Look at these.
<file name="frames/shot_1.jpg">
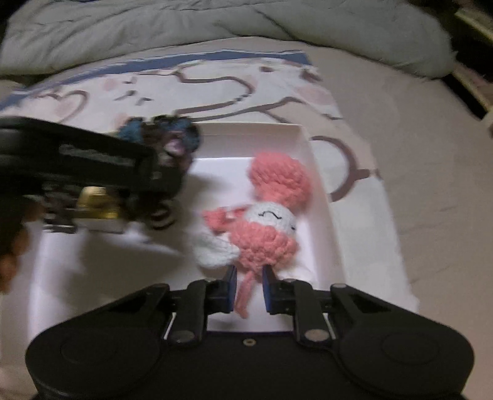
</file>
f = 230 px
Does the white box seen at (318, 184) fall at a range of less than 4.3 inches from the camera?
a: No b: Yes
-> a
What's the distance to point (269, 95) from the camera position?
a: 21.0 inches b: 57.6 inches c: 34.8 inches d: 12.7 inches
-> d
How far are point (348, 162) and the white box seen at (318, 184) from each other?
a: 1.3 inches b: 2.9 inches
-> b
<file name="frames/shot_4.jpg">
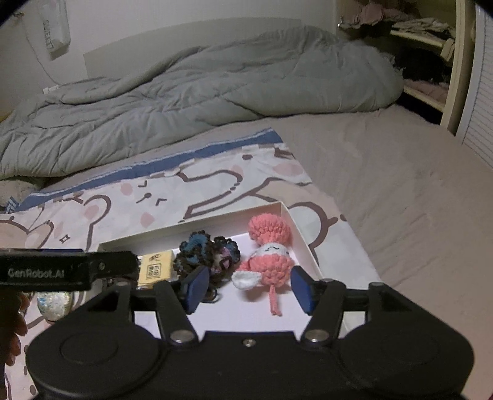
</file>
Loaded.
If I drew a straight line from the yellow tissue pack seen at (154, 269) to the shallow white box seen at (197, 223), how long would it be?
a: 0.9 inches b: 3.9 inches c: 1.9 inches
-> b
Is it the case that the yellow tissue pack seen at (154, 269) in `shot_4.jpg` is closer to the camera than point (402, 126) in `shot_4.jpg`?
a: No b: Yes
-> b
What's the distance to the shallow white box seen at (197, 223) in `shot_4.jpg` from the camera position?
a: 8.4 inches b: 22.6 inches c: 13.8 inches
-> c
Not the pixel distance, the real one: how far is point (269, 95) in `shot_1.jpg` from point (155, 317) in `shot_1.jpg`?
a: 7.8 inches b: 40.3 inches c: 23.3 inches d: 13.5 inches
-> d
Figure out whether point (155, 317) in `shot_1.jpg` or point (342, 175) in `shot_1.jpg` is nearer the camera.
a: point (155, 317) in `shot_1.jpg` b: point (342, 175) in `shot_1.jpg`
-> a
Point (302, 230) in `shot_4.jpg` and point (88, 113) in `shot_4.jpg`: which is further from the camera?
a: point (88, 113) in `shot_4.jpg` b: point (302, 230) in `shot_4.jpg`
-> a
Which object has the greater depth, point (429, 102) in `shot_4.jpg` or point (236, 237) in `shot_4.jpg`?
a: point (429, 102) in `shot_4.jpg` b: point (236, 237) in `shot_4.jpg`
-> a
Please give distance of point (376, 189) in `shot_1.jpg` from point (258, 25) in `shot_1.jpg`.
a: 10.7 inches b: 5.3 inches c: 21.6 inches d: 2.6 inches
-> c
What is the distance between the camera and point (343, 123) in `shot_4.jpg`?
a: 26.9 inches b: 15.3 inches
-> a
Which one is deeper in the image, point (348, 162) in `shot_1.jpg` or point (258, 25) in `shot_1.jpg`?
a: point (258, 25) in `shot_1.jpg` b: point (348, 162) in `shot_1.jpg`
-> a
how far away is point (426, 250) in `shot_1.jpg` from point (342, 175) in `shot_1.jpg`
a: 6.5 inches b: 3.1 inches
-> a
